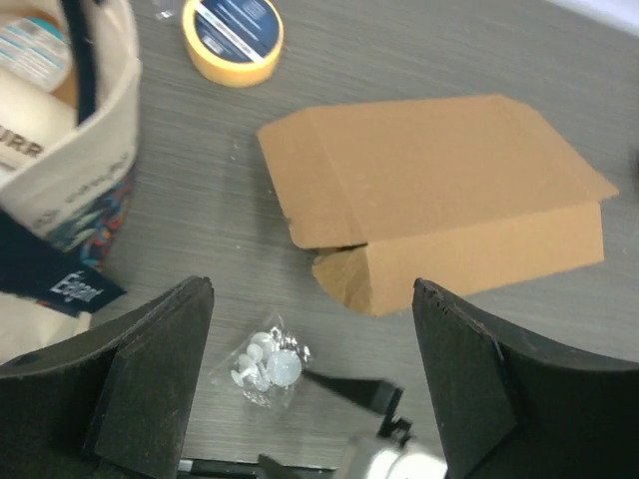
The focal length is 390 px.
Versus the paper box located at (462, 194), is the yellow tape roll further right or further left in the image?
left

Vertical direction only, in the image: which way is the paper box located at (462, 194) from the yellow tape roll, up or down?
down

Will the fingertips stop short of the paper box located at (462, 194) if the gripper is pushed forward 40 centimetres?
no

